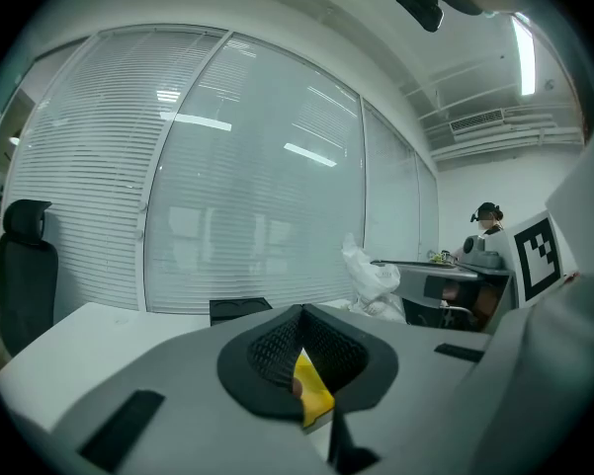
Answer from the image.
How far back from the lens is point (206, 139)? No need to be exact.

Somewhere near 455 millimeters.

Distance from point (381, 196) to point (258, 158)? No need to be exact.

Around 868 millimeters, point to point.

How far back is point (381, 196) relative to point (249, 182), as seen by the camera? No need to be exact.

416 millimeters behind.

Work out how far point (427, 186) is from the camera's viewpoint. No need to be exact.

About 1597 millimeters from the camera.

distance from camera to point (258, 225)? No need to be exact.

Estimated at 572 millimeters.

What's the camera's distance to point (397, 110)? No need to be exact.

It's about 1264 millimeters away.

